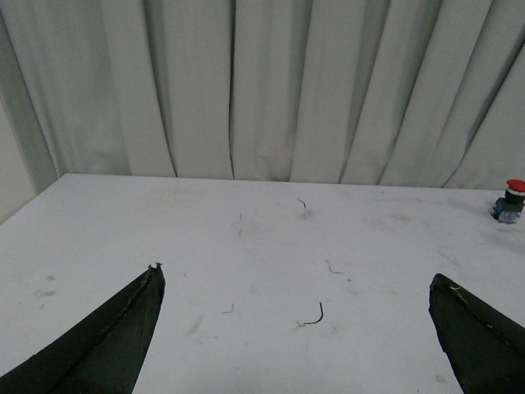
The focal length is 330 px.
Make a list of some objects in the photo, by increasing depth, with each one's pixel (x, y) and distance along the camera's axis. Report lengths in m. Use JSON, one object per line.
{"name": "red emergency stop button", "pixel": [517, 185], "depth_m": 0.577}
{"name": "gray curtain", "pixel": [413, 93], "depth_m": 0.577}

